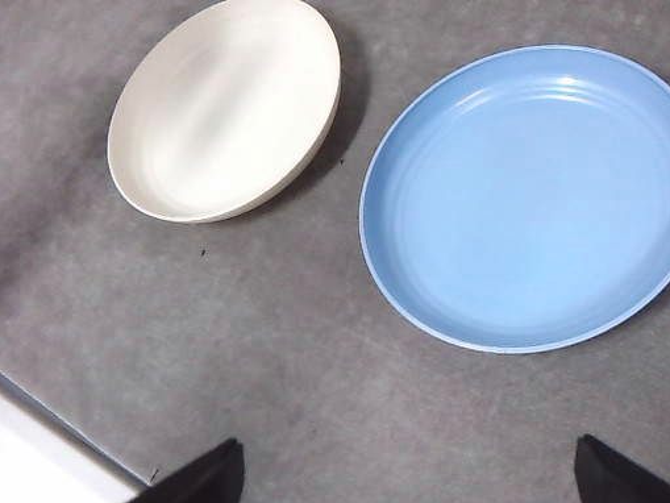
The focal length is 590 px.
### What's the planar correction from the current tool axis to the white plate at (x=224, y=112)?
The alignment correction needed for the white plate at (x=224, y=112) in the gripper's frame is 14.4 centimeters left and 5.1 centimeters up.

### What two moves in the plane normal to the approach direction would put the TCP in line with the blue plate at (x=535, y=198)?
Needs 7.7 centimeters right and 0.7 centimeters up to point at the blue plate at (x=535, y=198).

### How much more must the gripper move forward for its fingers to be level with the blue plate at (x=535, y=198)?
26.1 centimeters or so.

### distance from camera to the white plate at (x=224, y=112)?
Its depth is about 46.6 centimeters.

